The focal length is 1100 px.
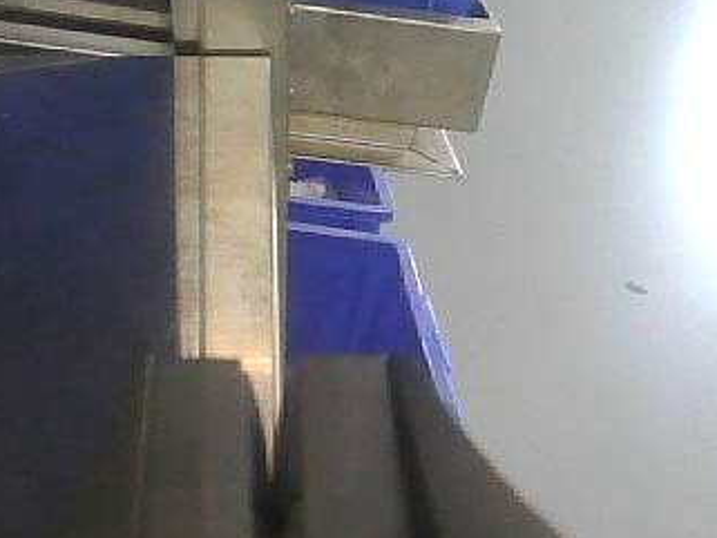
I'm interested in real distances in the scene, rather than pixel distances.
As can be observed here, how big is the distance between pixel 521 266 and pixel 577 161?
16.36 inches

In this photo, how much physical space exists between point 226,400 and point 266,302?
0.290 m

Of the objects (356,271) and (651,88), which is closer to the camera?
(356,271)

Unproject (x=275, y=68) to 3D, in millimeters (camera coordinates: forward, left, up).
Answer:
(577, 44, 107)

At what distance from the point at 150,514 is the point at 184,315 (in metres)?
0.291

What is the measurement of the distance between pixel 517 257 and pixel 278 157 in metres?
1.385

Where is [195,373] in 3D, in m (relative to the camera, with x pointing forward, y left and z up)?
(0.109, 0.016, -0.010)

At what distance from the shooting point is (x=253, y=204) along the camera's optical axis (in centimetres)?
45.0

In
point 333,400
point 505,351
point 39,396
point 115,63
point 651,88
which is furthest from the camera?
point 651,88

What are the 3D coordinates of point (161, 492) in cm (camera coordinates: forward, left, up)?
(9.2, 1.6, -1.8)

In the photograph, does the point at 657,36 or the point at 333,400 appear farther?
the point at 657,36

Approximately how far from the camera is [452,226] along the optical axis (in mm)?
1938

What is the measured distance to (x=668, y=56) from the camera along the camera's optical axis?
8.584 feet

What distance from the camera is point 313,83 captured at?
0.638 metres

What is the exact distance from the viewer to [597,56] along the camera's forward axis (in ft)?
8.602

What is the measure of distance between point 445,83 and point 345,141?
0.263ft

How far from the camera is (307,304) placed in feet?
3.960

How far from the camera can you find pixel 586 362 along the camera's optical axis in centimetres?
162.5

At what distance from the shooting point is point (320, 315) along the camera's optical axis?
3.977 feet

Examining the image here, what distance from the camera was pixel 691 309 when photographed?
174.6 cm

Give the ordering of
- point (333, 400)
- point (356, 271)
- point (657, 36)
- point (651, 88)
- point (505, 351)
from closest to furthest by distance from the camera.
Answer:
point (333, 400) → point (356, 271) → point (505, 351) → point (651, 88) → point (657, 36)

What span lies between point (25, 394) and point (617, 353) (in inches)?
55.00

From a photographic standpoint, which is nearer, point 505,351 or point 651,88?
point 505,351
